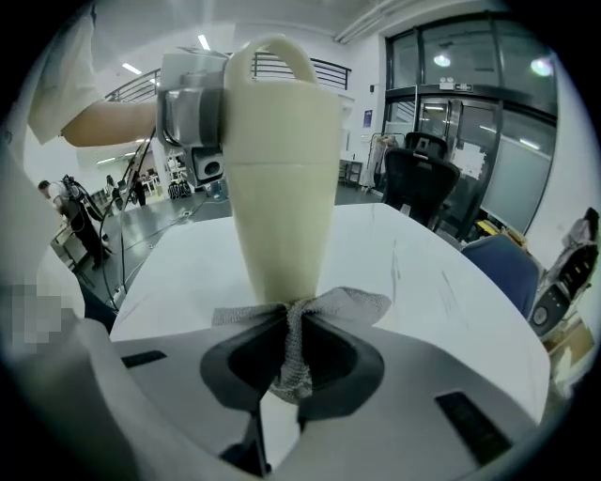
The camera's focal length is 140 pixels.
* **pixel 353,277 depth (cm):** 20.5
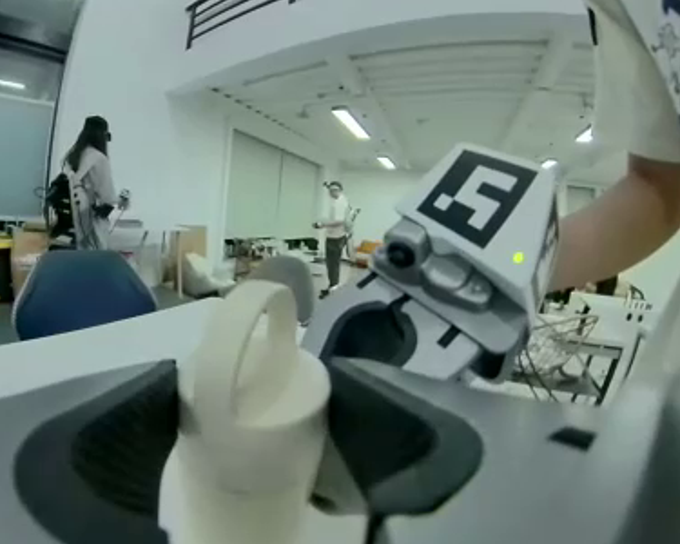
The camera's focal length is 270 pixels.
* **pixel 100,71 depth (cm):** 151.6
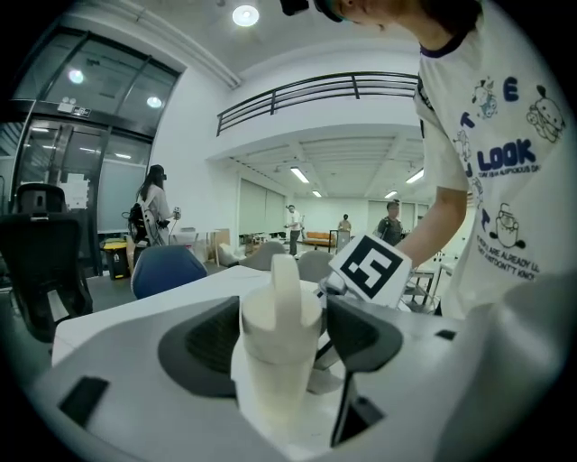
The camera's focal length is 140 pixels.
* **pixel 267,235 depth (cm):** 508.7
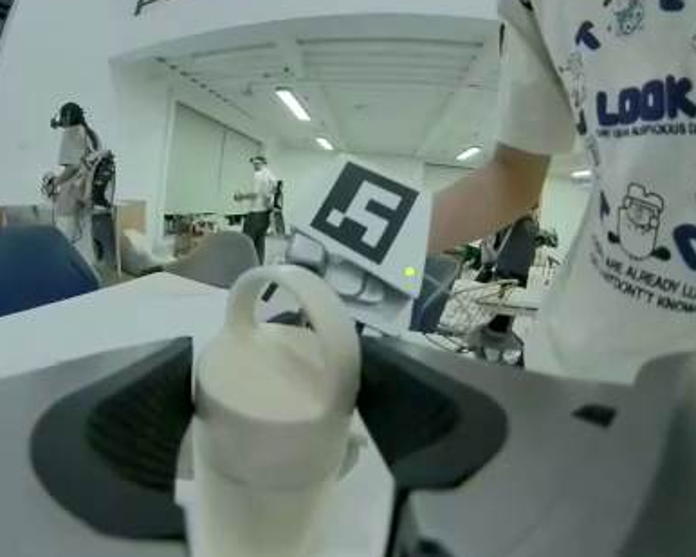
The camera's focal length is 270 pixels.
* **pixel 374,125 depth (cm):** 451.4
